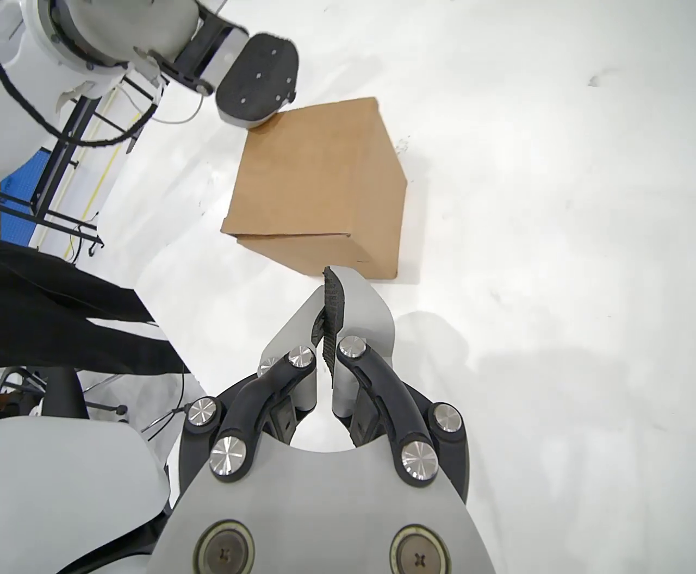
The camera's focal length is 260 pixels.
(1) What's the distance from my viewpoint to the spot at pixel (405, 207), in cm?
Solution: 19.4 centimeters
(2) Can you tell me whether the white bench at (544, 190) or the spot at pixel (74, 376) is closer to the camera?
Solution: the white bench at (544, 190)
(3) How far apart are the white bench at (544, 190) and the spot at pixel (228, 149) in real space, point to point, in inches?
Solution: 13.7 inches
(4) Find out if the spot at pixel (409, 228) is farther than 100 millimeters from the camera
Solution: yes
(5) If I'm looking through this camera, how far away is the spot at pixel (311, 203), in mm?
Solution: 131 millimeters
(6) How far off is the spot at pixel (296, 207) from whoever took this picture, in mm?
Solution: 134 millimeters
